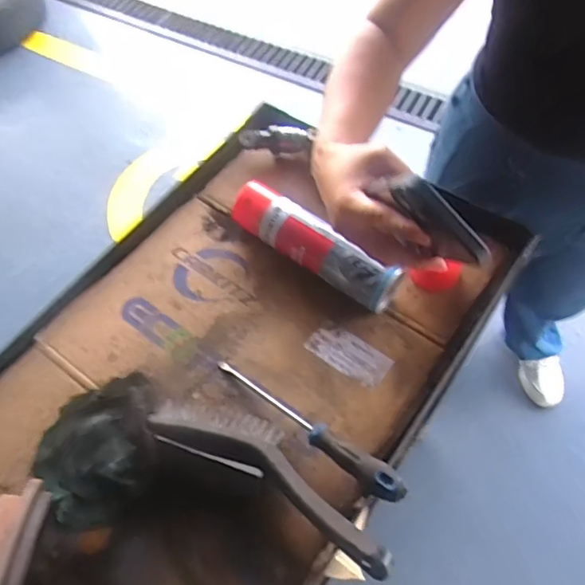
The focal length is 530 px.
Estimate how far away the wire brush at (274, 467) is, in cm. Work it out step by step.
Edges: (154, 412), (390, 567)
Physical span parallel to the image plane ~ 29.1 cm
Span in pixels = sqrt((390 - 154)**2 + (567 - 412)**2) = 282 px
Depth = focal length * physical span / span in pixels = 530 * 29.1 / 282 = 54.7 cm
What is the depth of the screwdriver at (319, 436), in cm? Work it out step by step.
Edges: (221, 362), (401, 498)
Physical span parallel to the image plane ~ 24.8 cm
Span in pixels = sqrt((401 - 221)**2 + (498 - 362)**2) = 226 px
Depth = focal length * physical span / span in pixels = 530 * 24.8 / 226 = 58.2 cm
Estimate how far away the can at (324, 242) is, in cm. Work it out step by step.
Edges: (237, 196), (393, 295)
Physical span parallel to the image plane ~ 23.9 cm
Span in pixels = sqrt((393 - 237)**2 + (295 - 196)**2) = 185 px
Depth = focal length * physical span / span in pixels = 530 * 23.9 / 185 = 68.5 cm
